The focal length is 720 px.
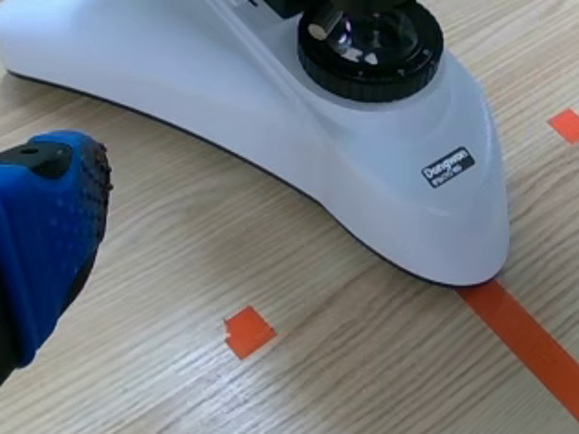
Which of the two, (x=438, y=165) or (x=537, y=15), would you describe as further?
(x=537, y=15)

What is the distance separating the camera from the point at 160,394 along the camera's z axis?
12.19 inches

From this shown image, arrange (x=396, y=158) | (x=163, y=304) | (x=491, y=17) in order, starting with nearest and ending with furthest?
(x=396, y=158)
(x=163, y=304)
(x=491, y=17)

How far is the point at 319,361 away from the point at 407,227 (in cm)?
7.0

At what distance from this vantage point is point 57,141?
0.11 metres

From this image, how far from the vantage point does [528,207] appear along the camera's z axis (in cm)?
36.3

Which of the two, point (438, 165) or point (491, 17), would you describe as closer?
point (438, 165)

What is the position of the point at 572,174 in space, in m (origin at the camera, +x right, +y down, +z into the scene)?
(0.149, -0.022, 0.375)

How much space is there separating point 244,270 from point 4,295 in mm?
245

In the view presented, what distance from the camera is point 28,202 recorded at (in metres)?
0.10

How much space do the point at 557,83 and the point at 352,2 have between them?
0.25 metres

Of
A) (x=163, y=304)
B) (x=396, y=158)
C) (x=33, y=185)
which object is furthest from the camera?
(x=163, y=304)

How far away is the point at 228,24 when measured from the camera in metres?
0.33

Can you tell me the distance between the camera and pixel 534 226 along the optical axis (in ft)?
1.17

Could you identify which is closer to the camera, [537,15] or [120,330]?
[120,330]

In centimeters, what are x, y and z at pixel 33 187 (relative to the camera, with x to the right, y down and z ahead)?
(-3.5, -0.4, 9.9)

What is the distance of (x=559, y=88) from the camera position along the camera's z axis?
16.15 inches

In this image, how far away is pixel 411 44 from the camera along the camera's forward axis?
0.30 meters

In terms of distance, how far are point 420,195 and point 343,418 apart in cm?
9.8

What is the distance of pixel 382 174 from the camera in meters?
0.30

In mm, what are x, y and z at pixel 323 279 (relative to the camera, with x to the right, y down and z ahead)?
(16, 29, 340)

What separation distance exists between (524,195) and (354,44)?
0.13m

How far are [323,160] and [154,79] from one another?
3.77 inches
